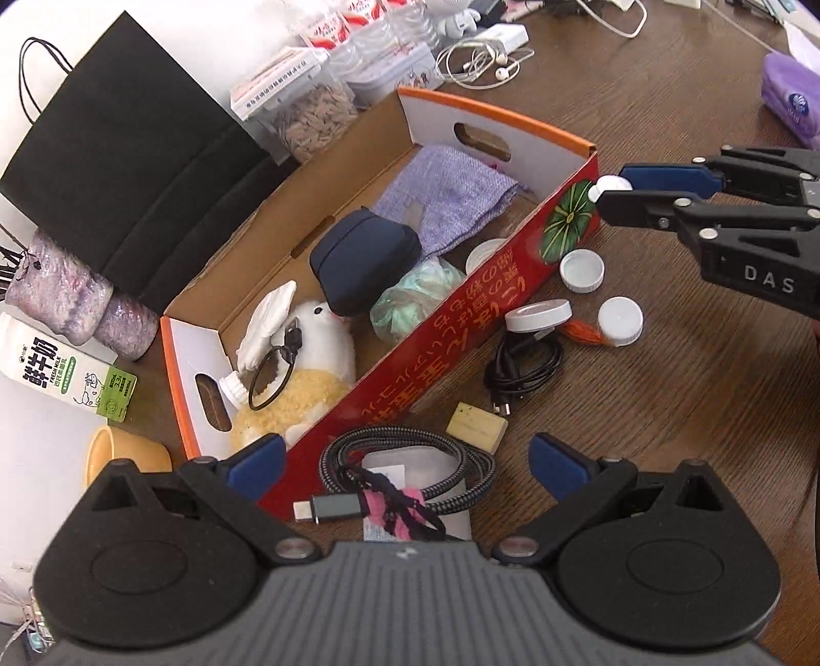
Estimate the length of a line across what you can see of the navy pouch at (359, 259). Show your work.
Real span ~ 6.6 cm
Endpoints: (325, 294), (396, 223)
Apparent span = sqrt((396 - 325)**2 + (294 - 223)**2) = 100 px
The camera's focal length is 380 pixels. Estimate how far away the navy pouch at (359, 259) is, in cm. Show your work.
Distance from the camera = focal length * real span / apparent span = 380 * 6.6 / 100 = 25.1 cm
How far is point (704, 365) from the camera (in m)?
0.179
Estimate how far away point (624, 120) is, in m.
0.276
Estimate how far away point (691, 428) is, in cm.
17.0
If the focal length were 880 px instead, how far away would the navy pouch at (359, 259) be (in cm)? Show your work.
Distance from the camera = focal length * real span / apparent span = 880 * 6.6 / 100 = 58.1 cm
